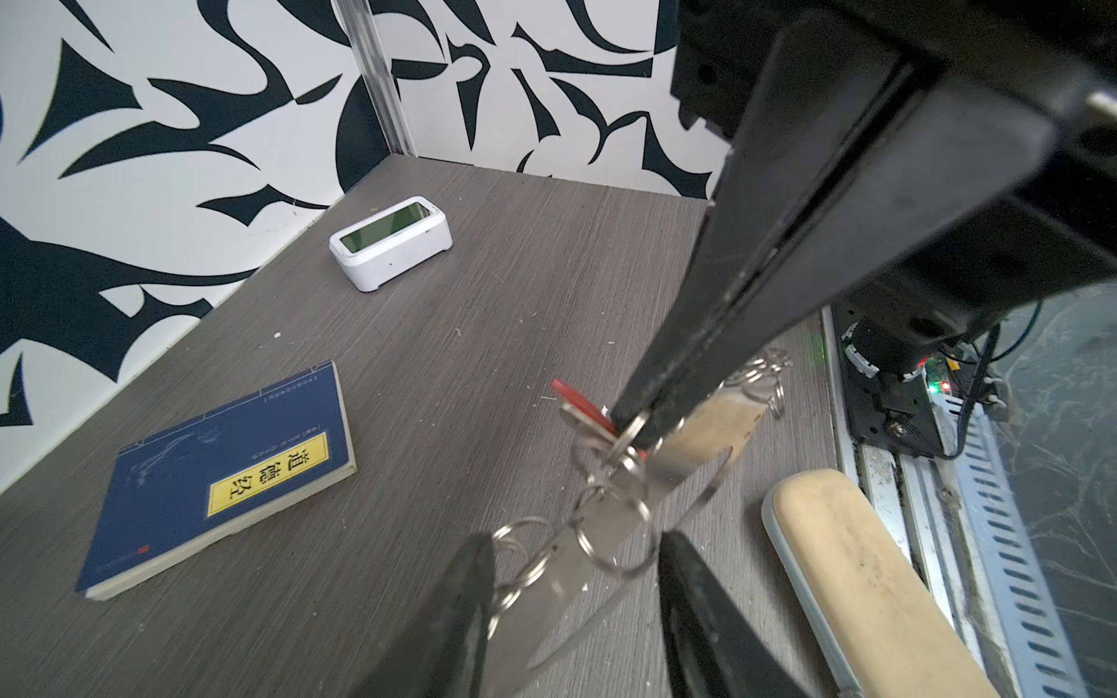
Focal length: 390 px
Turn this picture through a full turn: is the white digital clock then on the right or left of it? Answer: left
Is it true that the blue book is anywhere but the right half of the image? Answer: yes
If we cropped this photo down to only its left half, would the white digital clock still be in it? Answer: yes
